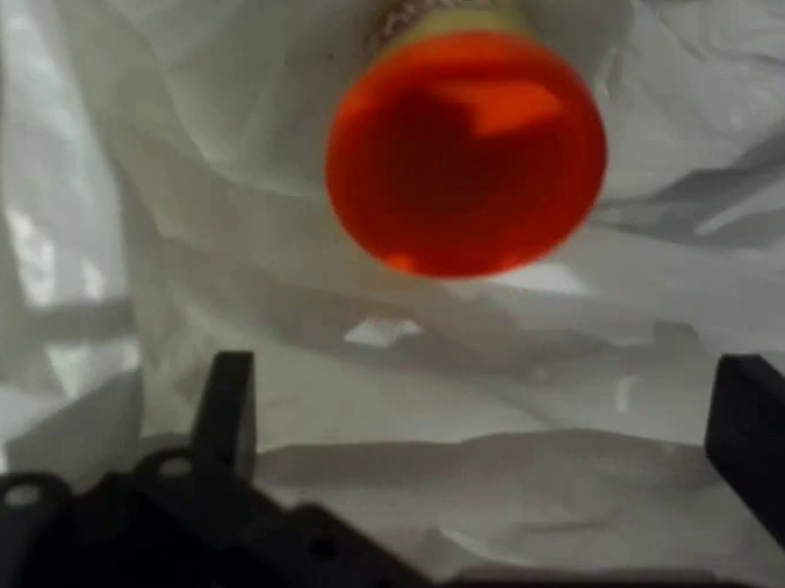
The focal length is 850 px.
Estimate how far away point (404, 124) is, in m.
0.152
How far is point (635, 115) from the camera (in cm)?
19.8
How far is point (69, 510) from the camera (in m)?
0.106
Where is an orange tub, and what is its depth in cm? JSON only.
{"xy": [467, 168], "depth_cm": 15.7}
